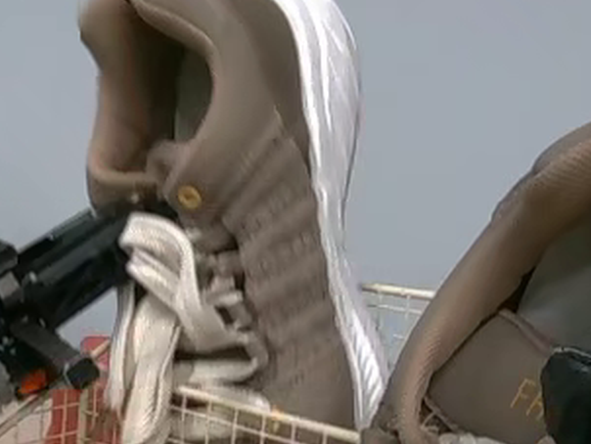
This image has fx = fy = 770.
What distance separates the spot at pixel column 128, row 163 from the camera?
(A) 39.6 inches
(B) 10.7 inches
(C) 76.3 inches
(D) 20.5 inches
B

How far from the spot at pixel column 141, row 102 is the spot at pixel column 141, row 401?
(A) 18.1 inches
(B) 8.6 inches
(C) 38.3 inches
(D) 4.1 inches
D

Depth to the spot at pixel column 159, row 417, please.
(A) 17.6 inches
(B) 10.0 inches
B

Estimate the true distance between the spot at pixel column 318, row 45 and the spot at pixel column 335, row 257.
(A) 8.2 inches
(B) 4.8 inches
(C) 13.9 inches
(D) 2.8 inches
D

